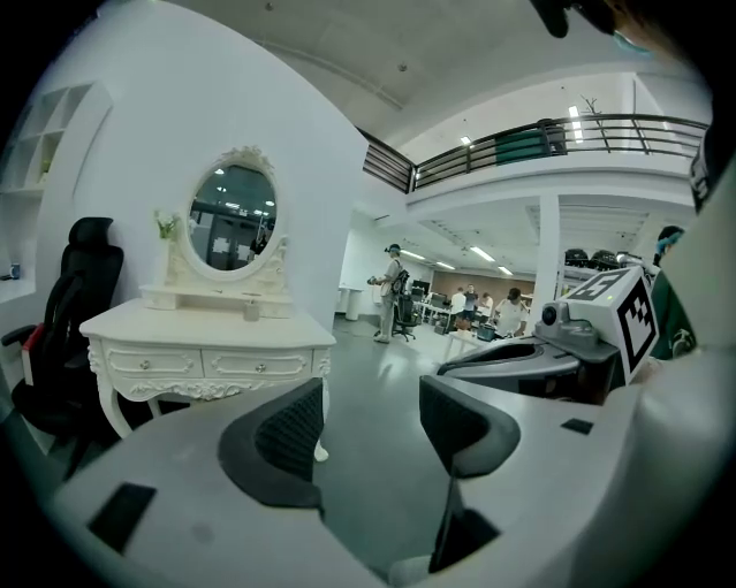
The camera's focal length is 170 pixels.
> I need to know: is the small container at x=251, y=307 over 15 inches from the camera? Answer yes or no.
yes
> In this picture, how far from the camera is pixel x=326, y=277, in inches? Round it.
43 inches
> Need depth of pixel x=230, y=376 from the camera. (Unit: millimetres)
485 millimetres
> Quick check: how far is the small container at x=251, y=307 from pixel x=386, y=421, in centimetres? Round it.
120 centimetres
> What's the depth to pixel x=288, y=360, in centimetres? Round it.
58 centimetres
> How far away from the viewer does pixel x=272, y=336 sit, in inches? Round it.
23 inches
